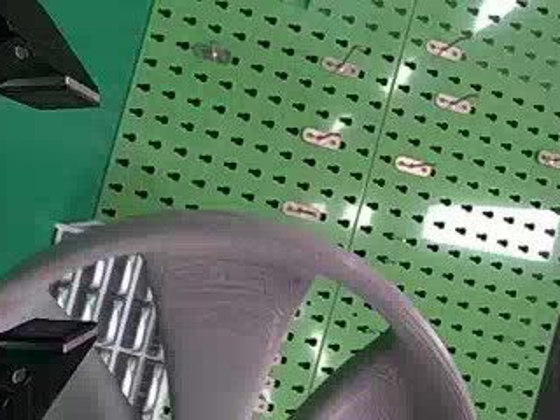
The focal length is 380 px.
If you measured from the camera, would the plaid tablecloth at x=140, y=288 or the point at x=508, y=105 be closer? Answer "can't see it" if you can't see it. can't see it
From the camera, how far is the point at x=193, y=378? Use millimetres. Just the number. 183
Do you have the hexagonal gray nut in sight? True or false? false
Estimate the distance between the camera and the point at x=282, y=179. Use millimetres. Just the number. 763
